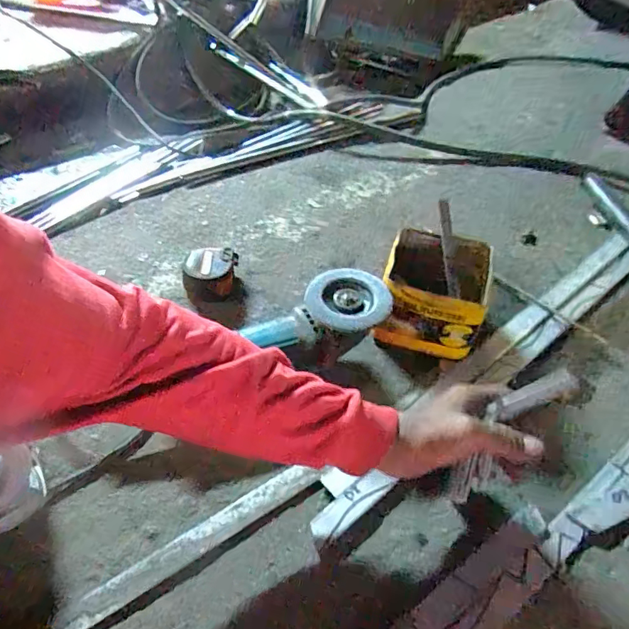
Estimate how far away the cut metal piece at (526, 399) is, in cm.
39.4
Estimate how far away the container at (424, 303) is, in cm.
57.6
